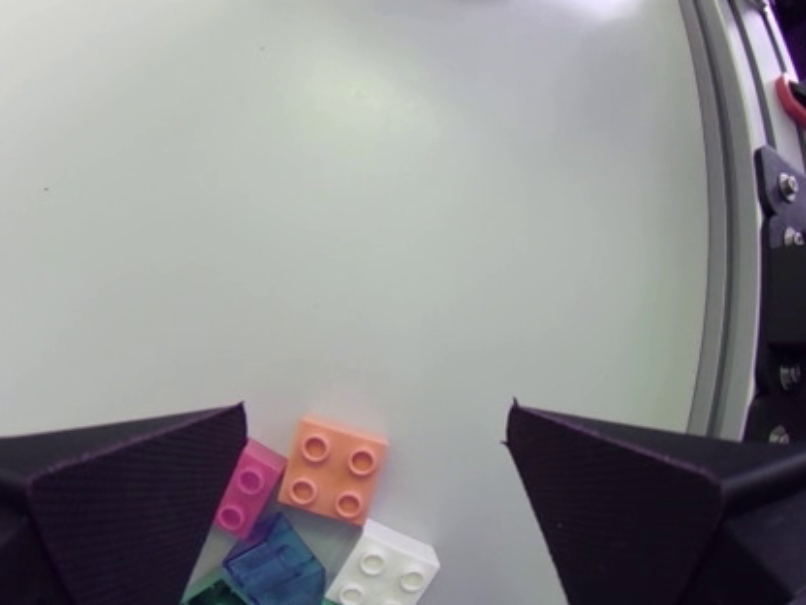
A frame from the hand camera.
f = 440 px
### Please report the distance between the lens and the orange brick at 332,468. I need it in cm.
Roughly 14.0 cm.

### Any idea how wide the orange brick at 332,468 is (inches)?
Roughly 1.2 in.

